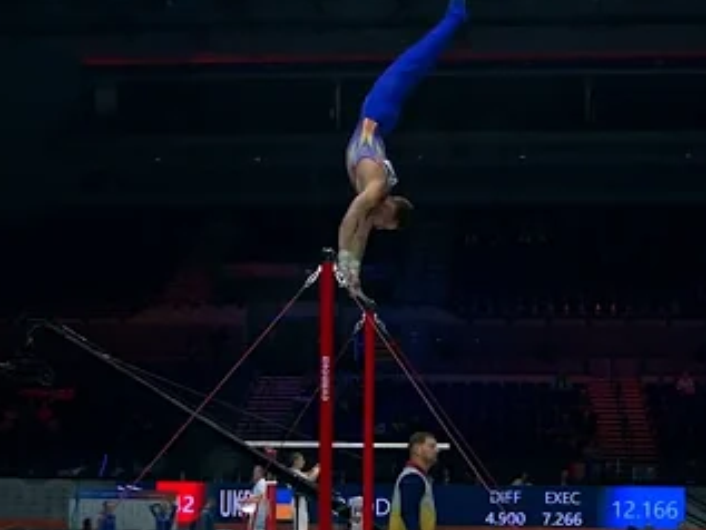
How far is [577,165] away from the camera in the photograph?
30449mm

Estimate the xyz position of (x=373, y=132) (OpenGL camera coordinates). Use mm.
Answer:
(127, 830, -8549)

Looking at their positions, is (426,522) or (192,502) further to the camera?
(192,502)

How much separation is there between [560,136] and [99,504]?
13821 mm

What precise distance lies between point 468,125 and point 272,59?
17.2 feet

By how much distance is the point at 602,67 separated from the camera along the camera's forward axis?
2820 centimetres

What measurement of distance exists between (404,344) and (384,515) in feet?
36.8

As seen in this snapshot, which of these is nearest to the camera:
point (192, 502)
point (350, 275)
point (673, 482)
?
point (350, 275)

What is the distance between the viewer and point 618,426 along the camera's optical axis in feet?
90.5

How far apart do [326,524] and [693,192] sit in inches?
995

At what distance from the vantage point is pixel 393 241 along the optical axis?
32759 millimetres

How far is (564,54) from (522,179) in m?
3.64

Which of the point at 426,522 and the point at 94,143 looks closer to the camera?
the point at 426,522

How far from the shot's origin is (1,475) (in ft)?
81.5

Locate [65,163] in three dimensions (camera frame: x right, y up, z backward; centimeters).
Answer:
(-643, 226, -3051)

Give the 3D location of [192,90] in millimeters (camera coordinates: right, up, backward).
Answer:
(-3750, 4080, -31946)

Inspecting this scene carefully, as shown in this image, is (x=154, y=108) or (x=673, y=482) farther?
(x=154, y=108)

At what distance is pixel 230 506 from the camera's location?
20.8 meters

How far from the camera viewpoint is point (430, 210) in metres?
32.5

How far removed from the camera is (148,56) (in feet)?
95.0

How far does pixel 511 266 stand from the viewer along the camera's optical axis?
1258 inches

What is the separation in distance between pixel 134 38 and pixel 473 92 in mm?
7896

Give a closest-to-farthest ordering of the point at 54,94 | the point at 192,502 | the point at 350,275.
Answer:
the point at 350,275 → the point at 192,502 → the point at 54,94
